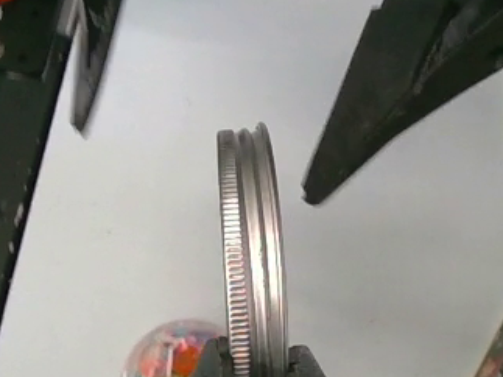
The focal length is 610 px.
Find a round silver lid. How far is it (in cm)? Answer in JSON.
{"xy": [248, 179], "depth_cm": 13.0}
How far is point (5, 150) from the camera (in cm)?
44.2
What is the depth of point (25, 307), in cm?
41.9
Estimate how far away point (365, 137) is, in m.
0.182
